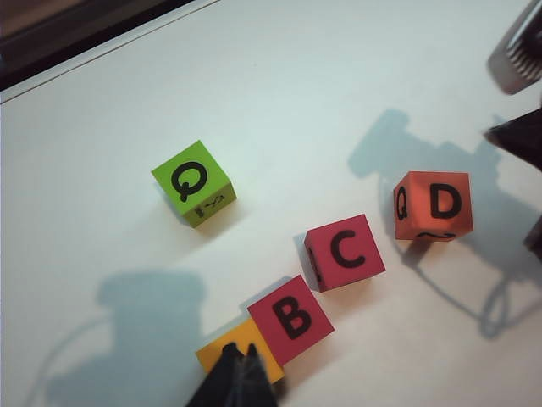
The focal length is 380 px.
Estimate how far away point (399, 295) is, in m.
0.355
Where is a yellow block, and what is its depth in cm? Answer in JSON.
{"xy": [246, 334], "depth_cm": 29.9}
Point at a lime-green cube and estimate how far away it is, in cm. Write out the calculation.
Position in the image: (198, 188)
Opposite edges: (176, 155), (215, 212)
Apparent size = √((215 - 176)² + (212 - 155)²) = 69 px
Real size ≈ 6.5 cm
Distance from the camera = focal length × real size / apparent size = 380 × 6.5 / 69 = 35.8 cm
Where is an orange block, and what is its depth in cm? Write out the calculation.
Position in the image: (432, 201)
Opposite edges: (394, 206), (470, 206)
Apparent size = 470 - 394 = 76 px
Real size ≈ 6.5 cm
Distance from the camera = focal length × real size / apparent size = 380 × 6.5 / 76 = 32.5 cm
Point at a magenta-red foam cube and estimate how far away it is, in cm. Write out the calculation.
Position in the image: (345, 258)
Opposite edges: (334, 223), (353, 282)
Apparent size = √((353 - 334)² + (282 - 223)²) = 62 px
Real size ≈ 5.0 cm
Distance from the camera = focal length × real size / apparent size = 380 × 5.0 / 62 = 30.6 cm
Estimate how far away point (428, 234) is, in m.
0.341
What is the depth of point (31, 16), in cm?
45.2
